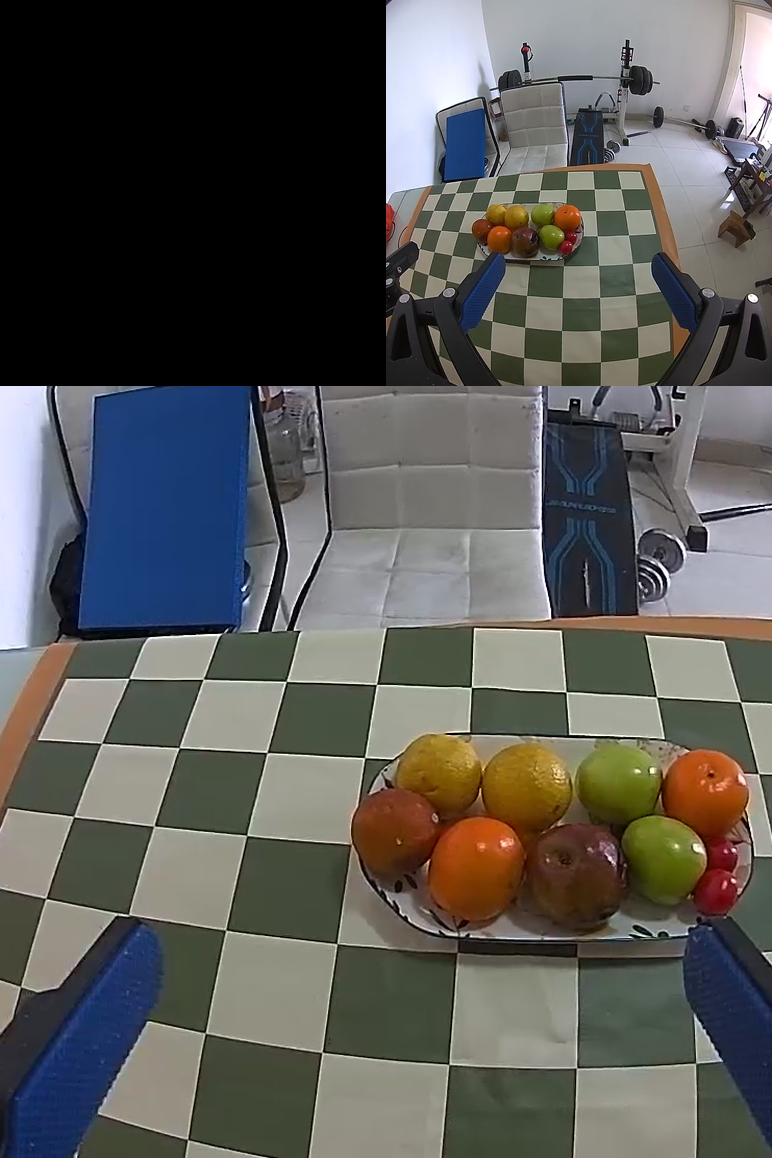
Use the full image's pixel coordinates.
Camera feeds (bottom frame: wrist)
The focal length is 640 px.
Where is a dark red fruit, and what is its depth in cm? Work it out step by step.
Pixel: (395, 830)
Opposite edges: (370, 876), (413, 793)
Size in the image = sqrt((413 - 370)**2 + (876 - 793)**2) = 93 px
Actual size ~ 5.8 cm
Depth = focal length * actual size / size in the image = 640 * 5.8 / 93 = 39.9 cm
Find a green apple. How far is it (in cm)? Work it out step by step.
Pixel: (619, 783)
Opposite edges: (575, 785), (661, 785)
Size in the image = 661 - 575 = 86 px
Actual size ~ 5.9 cm
Depth = focal length * actual size / size in the image = 640 * 5.9 / 86 = 43.9 cm
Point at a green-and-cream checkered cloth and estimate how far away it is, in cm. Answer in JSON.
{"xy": [249, 819], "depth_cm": 46.5}
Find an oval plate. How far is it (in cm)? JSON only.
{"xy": [663, 926], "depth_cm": 38.1}
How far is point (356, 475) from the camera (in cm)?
108.7
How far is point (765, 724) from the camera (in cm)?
49.5
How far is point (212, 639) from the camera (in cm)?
58.2
